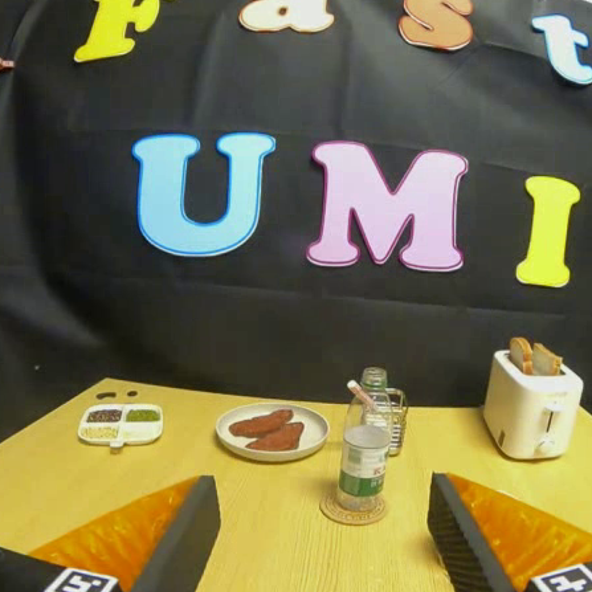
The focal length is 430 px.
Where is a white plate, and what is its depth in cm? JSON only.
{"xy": [243, 412], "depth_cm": 78.8}
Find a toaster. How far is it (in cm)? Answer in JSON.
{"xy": [530, 405], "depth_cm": 62.1}
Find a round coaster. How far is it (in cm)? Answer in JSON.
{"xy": [337, 511], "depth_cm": 49.6}
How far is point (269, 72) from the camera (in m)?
0.82
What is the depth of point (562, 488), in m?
0.53
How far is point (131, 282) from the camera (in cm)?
87.9
